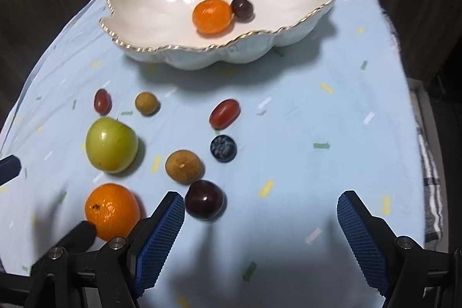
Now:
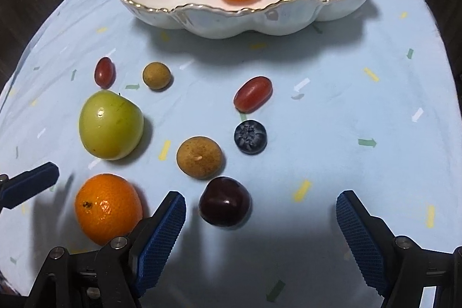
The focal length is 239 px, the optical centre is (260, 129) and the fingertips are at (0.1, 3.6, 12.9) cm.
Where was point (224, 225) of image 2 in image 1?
[203, 218]
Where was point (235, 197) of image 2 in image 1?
[211, 195]
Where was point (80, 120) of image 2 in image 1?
[87, 141]
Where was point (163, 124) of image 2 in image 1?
[154, 143]
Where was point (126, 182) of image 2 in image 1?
[126, 189]
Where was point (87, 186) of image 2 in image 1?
[94, 193]
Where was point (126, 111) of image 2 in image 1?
[124, 133]
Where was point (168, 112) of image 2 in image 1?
[158, 132]
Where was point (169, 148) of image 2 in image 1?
[159, 162]
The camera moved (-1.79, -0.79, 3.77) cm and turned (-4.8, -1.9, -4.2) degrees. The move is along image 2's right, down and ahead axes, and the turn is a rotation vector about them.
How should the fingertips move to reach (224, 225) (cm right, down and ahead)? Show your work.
In image 1: (203, 218)
Lens distortion: small
Without the rotation = (203, 218) rotated by (4.8, 1.9, 4.2) degrees = (207, 191)
Parallax in y = 191 − 225 = -34 px
Pixels from centre = 191 − 129 = 62 px
Depth = (focal length × move down − pixels from centre × move ahead) / parallax = (239 × (-0.79) − 62 × 3.77) / (-34) = (-188.81 − 233.74) / (-34) = -422.55 / (-34) = 12.4 cm
Right of the camera ≈ -2.0 cm
Down from the camera ≈ 5.4 cm
Offset = (right, down, depth) − fingertips = (-2.0, 5.4, 12.4) − (0.1, 3.6, 12.9) = (-2.1, 1.8, -0.5) cm
Between the fingers? maybe
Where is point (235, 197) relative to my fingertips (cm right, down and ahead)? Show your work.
In image 1: (211, 195)
Lens distortion: small
Without the rotation = (211, 195) rotated by (4.8, 1.9, 4.2) degrees = (216, 170)
Parallax in y = 170 − 197 = -27 px
Pixels from centre = 170 − 129 = 41 px
Depth = (focal length × move down − pixels from centre × move ahead) / parallax = (239 × (-0.79) − 41 × 3.77) / (-27) = (-188.81 − 154.57) / (-27) = -343.38 / (-27) = 12.7 cm
Right of the camera ≈ -1.4 cm
Down from the camera ≈ 3.8 cm
Offset = (right, down, depth) − fingertips = (-1.4, 3.8, 12.7) − (0.1, 3.6, 12.9) = (-1.5, 0.2, -0.2) cm
Between the fingers? yes
